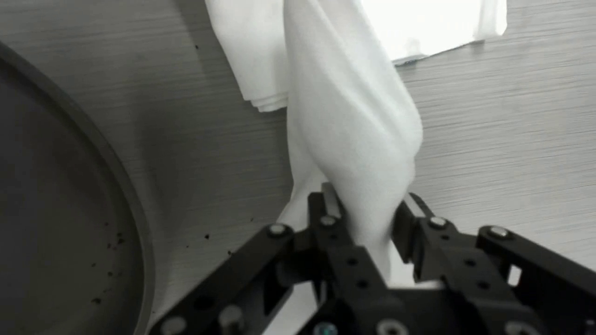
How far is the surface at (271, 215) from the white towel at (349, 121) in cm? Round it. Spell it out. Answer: fifteen centimetres
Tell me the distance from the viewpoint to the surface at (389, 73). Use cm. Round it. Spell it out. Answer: fourteen centimetres
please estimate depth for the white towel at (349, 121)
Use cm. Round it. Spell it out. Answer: fourteen centimetres
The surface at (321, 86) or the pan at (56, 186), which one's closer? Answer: the surface at (321, 86)
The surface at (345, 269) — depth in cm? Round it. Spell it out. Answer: nine centimetres
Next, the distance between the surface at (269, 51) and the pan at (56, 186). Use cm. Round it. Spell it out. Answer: eighteen centimetres
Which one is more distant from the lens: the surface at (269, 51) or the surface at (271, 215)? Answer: the surface at (271, 215)
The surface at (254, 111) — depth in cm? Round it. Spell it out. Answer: twenty-five centimetres
